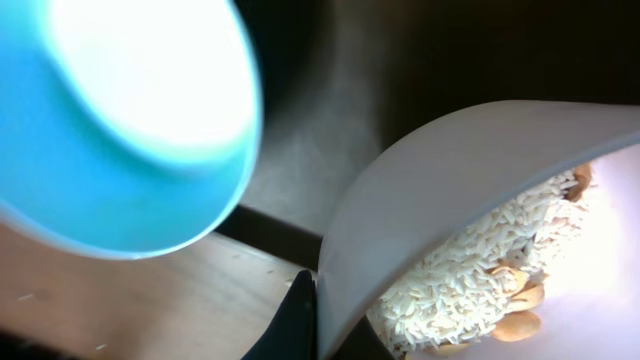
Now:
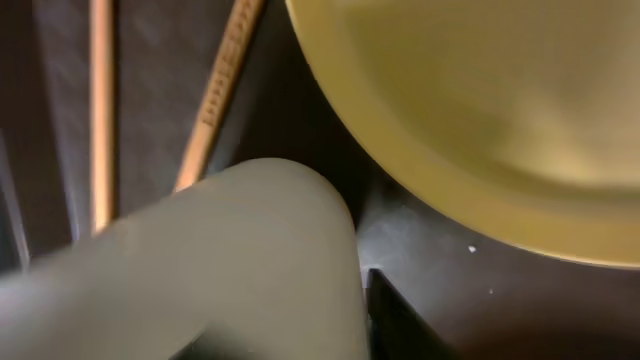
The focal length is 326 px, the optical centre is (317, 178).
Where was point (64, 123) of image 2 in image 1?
out of view
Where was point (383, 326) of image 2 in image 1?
on the gripper
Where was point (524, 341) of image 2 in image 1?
out of view
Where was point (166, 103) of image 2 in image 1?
out of view
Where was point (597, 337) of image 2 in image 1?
out of view
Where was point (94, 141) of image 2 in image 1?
out of view
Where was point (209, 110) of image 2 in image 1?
out of view
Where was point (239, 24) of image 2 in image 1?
out of view
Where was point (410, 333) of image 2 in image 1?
on the gripper
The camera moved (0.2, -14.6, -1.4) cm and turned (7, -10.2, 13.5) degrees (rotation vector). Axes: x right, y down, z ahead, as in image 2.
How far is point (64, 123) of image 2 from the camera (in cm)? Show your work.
Match in image 1: out of view, so can't triangulate
Depth ≈ 13.2 cm
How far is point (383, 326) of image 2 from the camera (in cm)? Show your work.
Match in image 1: it moves with the camera, so can't triangulate
Depth ≈ 6.3 cm
